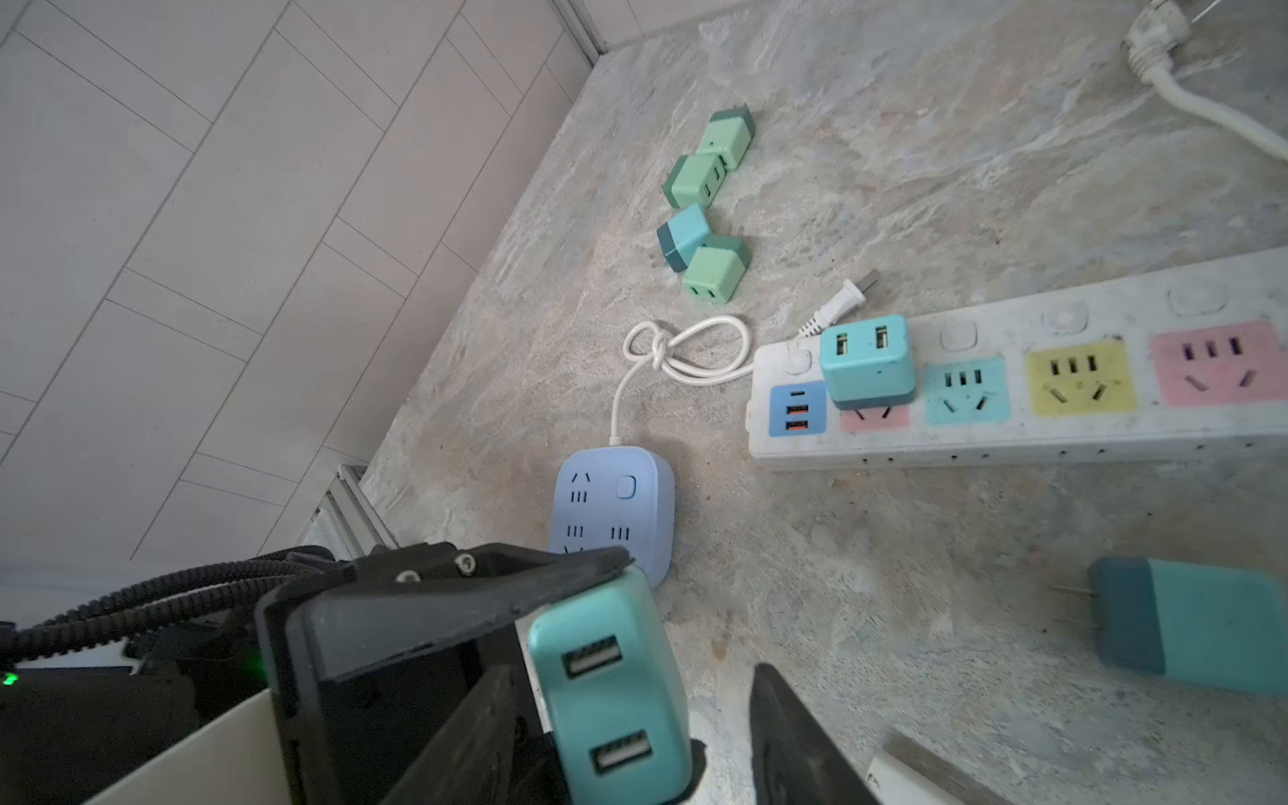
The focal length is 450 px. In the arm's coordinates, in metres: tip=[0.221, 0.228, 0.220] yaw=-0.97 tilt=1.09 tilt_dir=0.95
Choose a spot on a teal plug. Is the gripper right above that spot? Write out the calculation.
Teal plug: at (612, 682)
Where the gripper would land: (641, 686)
Offset right in the image ≈ -0.007 m
Offset up in the image ≈ 0.001 m
Image right, in the arm's axes = (cos(yaw), sin(yaw)) = (cos(-0.97), sin(-0.97)) = (0.565, -0.825)
Image up, in the arm's axes = (-sin(yaw), cos(yaw)) = (0.825, 0.565)
Move = offset right × image right + offset up × image up = -0.007 × (0.565, -0.825) + 0.001 × (0.825, 0.565) = (-0.003, 0.006) m
New position = tip + move = (0.221, 0.228) + (-0.003, 0.006) = (0.218, 0.234) m
Length of the move = √((-0.003)² + 0.006²) = 0.007 m
Lined up (within 0.02 m)? 0.007 < 0.02, so yes
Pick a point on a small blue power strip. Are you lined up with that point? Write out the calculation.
Small blue power strip: at (612, 501)
Where the gripper would land: (641, 686)
Offset right in the image ≈ -0.127 m
Offset up in the image ≈ 0.120 m
Image right, in the arm's axes = (cos(yaw), sin(yaw)) = (cos(-0.97), sin(-0.97)) = (0.565, -0.825)
Image up, in the arm's axes = (-sin(yaw), cos(yaw)) = (0.825, 0.565)
Move = offset right × image right + offset up × image up = -0.127 × (0.565, -0.825) + 0.120 × (0.825, 0.565) = (0.027, 0.173) m
New position = tip + move = (0.221, 0.228) + (0.027, 0.173) = (0.248, 0.401) m
Length of the move = √(0.027² + 0.173²) = 0.175 m
Lined up (within 0.02 m)? 0.175 ≥ 0.02, so no
